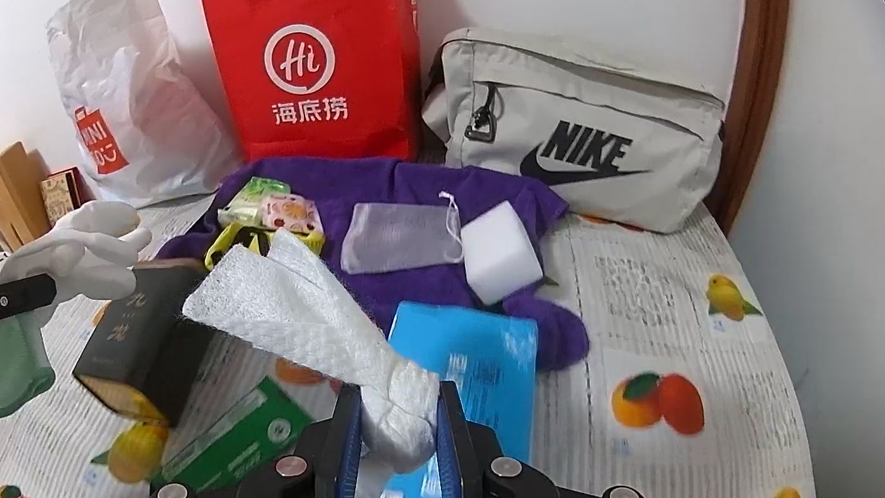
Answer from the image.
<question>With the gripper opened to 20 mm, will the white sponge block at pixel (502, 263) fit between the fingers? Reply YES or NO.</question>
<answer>NO</answer>
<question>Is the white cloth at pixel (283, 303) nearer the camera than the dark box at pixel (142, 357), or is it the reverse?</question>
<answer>The white cloth is the nearer one.</answer>
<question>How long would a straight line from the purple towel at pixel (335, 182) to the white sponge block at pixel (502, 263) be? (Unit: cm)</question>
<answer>Roughly 23.2 cm.</answer>
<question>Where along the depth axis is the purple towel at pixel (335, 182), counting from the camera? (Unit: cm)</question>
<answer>Approximately 42.1 cm.</answer>
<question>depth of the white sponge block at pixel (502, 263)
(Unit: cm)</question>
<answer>26.9 cm.</answer>
